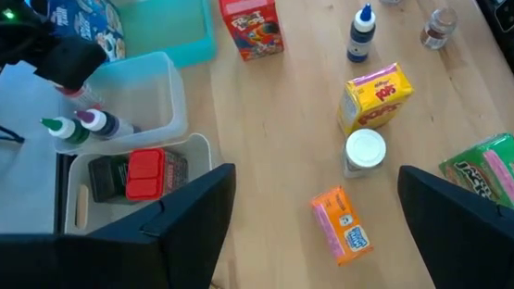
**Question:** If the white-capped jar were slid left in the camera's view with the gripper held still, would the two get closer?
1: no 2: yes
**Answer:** 2

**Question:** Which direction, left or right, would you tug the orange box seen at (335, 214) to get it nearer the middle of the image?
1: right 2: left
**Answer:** 2

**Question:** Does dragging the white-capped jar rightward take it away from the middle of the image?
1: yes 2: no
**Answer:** 1

